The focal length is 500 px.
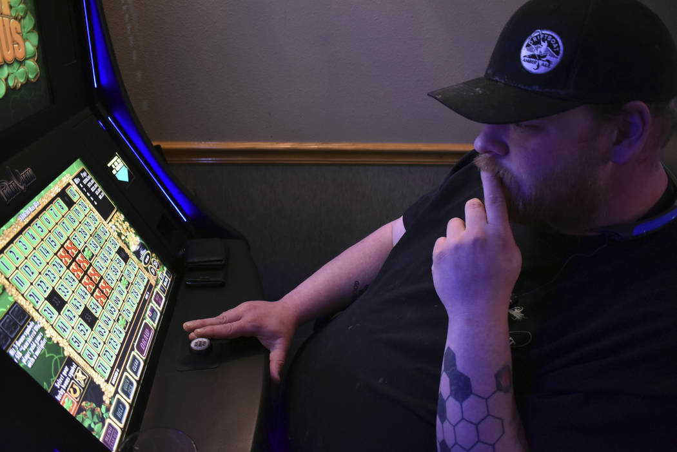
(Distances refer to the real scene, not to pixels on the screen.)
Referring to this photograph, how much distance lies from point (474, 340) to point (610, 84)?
1.47ft

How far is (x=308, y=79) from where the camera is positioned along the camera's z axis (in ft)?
5.24

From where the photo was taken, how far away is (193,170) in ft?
5.73

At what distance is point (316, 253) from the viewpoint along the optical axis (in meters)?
1.93

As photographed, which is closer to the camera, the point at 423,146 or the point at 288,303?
the point at 288,303

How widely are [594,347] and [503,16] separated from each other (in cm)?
116

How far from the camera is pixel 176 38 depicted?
4.96ft

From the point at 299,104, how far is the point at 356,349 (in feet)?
2.97

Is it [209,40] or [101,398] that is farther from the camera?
[209,40]

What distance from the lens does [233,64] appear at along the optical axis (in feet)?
5.12

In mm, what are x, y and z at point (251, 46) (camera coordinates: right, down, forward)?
(-266, -550, 1539)

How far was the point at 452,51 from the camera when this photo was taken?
1.60 m

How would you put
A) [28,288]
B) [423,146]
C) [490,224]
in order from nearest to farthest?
1. [28,288]
2. [490,224]
3. [423,146]

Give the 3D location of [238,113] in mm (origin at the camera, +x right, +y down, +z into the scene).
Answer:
(-328, -369, 1639)

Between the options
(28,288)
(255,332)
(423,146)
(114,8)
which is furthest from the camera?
(423,146)

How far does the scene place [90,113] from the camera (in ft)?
3.52

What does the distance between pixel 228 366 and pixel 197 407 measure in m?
0.11

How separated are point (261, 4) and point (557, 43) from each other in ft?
3.16

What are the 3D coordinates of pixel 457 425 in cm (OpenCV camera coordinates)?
(19, 31, 79)

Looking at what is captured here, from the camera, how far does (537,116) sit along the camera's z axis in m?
0.81

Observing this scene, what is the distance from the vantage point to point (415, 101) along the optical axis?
167cm

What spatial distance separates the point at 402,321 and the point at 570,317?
0.32 metres

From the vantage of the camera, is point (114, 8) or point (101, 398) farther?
point (114, 8)
